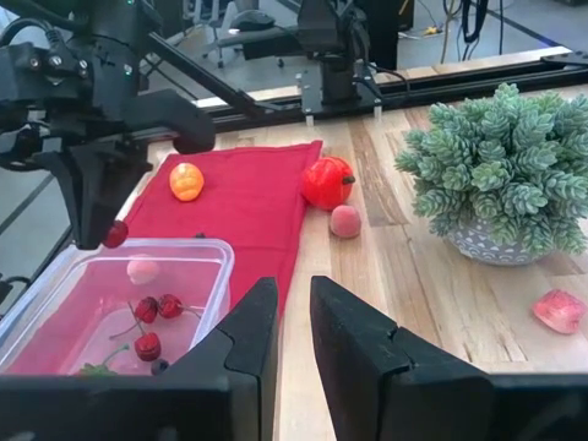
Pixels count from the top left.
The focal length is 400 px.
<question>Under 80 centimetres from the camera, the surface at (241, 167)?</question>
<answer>Yes.</answer>
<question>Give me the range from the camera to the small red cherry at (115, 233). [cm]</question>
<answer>I'd say 30.1 centimetres.</answer>
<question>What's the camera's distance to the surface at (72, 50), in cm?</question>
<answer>24.6 centimetres or so.</answer>
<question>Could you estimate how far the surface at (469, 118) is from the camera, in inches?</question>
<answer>Around 12.3 inches.</answer>
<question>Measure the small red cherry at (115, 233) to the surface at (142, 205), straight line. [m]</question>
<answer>Somewhere around 0.232 metres.</answer>
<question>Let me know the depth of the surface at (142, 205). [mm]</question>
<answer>522 millimetres, roughly.</answer>
